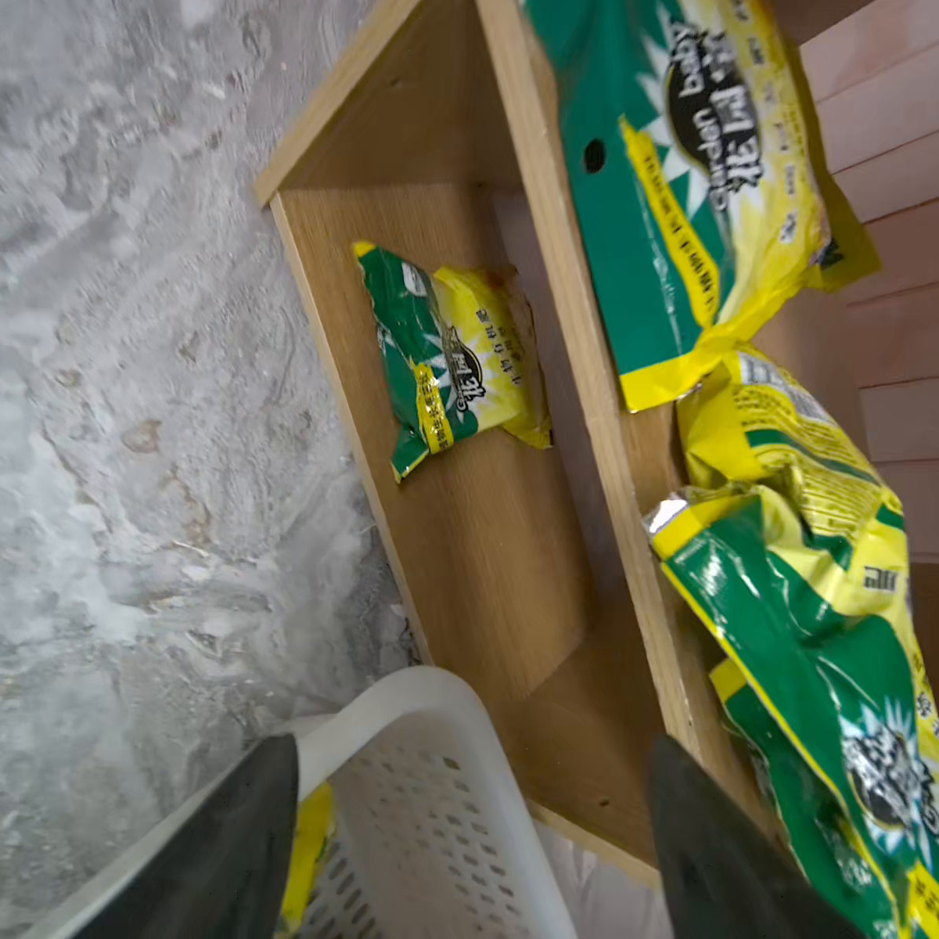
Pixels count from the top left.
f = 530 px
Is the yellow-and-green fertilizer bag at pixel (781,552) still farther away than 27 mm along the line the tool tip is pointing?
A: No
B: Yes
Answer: B
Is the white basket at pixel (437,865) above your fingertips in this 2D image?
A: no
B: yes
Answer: A
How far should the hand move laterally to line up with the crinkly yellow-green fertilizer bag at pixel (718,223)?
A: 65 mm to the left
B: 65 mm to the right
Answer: B
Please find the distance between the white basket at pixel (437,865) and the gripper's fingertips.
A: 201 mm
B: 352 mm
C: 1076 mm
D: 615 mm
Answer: A
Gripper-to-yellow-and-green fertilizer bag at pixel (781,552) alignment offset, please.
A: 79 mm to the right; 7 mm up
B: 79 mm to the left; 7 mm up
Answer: A
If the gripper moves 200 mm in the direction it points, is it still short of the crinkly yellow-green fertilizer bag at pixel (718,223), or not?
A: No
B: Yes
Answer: A
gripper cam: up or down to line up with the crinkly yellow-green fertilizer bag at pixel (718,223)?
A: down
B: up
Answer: B
